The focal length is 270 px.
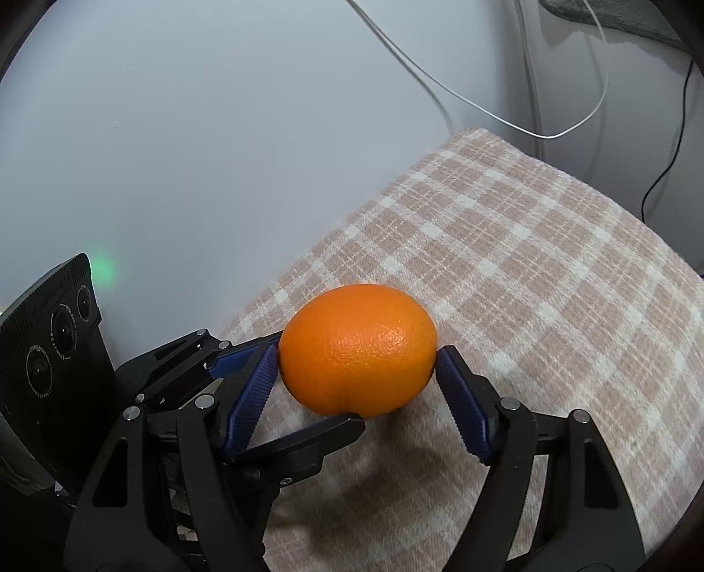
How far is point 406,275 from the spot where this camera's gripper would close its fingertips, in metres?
0.07

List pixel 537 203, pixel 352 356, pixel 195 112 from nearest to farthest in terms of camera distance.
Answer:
pixel 352 356 < pixel 195 112 < pixel 537 203

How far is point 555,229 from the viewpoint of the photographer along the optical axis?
14.0cm

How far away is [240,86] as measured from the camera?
0.13 meters

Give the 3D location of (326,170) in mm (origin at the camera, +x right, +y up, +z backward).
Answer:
(-22, 83, -198)

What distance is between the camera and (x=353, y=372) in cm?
9.3

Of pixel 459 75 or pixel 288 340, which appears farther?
pixel 459 75

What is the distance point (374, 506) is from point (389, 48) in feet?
1.00

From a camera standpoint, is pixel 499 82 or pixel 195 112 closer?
pixel 195 112

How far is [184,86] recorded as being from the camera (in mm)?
108

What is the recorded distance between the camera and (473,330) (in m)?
0.14

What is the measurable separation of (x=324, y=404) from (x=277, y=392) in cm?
8.3

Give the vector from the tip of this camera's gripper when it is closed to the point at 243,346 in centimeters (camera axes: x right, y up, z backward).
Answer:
(-6.3, -0.1, -0.8)

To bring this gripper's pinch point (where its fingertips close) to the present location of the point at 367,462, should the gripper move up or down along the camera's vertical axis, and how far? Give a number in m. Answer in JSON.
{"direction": "down", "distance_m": 0.061}

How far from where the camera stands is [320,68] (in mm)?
146

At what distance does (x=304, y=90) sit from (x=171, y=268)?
16.1 centimetres

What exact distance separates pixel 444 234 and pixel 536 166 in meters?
0.10

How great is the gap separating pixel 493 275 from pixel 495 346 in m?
0.04

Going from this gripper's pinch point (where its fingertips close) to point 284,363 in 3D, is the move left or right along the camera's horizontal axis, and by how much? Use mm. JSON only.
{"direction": "left", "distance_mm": 30}

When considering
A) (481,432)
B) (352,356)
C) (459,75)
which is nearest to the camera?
(481,432)

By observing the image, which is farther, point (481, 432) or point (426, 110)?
point (426, 110)

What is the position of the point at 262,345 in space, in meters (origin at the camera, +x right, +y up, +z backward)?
(-0.038, -0.028, -0.107)

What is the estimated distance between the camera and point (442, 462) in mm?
106

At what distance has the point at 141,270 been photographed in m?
0.16

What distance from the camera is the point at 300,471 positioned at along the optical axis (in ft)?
0.24

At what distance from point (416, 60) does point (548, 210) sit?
16.3cm

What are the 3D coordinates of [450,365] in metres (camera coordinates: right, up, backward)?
(0.037, -0.033, -0.095)
